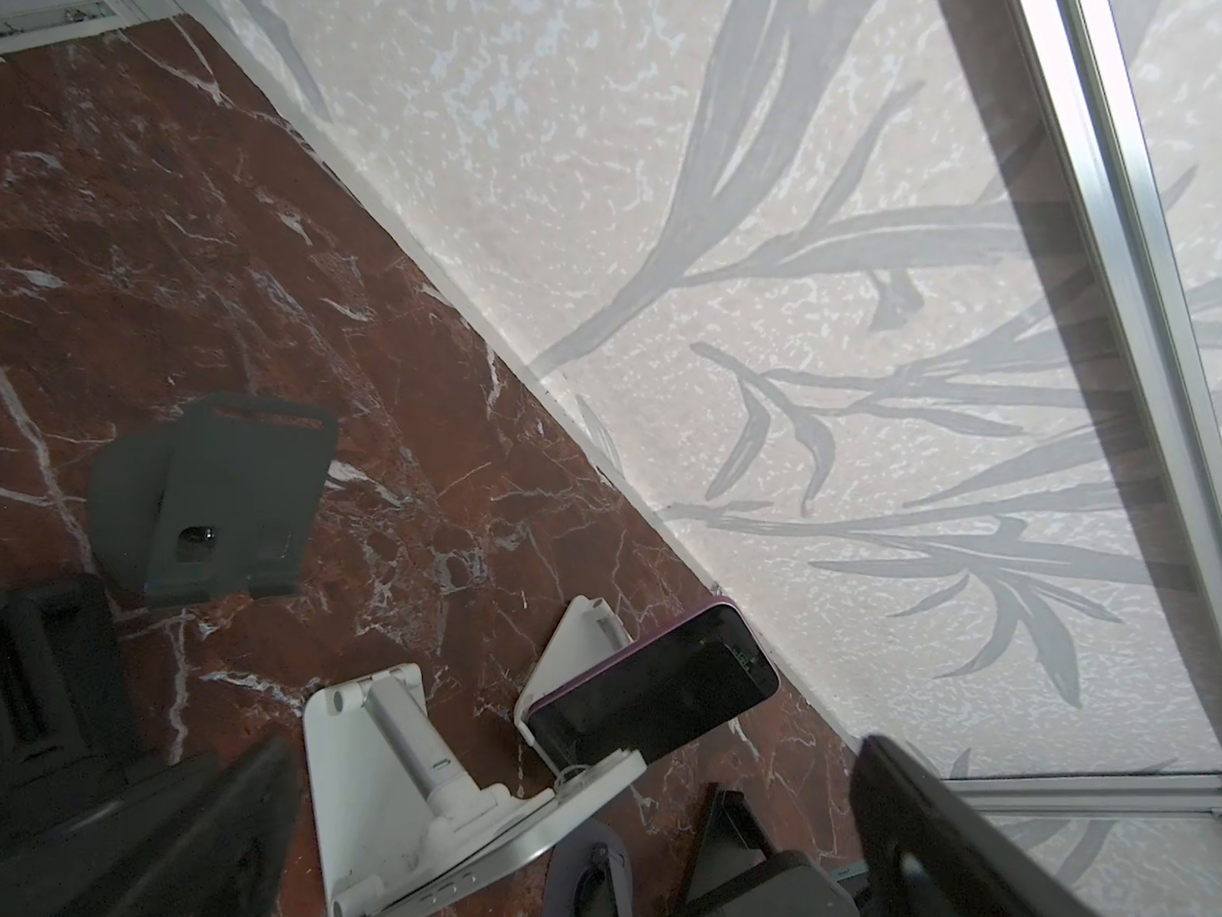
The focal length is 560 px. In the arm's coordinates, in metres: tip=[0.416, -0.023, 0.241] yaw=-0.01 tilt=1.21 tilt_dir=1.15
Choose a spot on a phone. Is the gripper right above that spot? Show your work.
Phone: pixel (692, 675)
Going straight down, the gripper lands at: (150, 814)
Error right in the picture ≈ 0.225 m
Error up in the picture ≈ 0.065 m
Picture right, in the arm's axes = (cos(yaw), sin(yaw)) = (cos(-0.01), sin(-0.01)) = (1.000, -0.010)
Picture up, in the arm's axes = (-sin(yaw), cos(yaw)) = (0.010, 1.000)
Move = error right * picture right + error up * picture up = 0.225 * (1.000, -0.010) + 0.065 * (0.010, 1.000) = (0.226, 0.063) m
Goal = tip + move = (0.416, -0.023) + (0.226, 0.063) = (0.642, 0.040) m
Distance to move = sqrt(0.226^2 + 0.063^2) = 0.235 m
Lined up (within 0.02 m)? 0.235 >= 0.02, so no
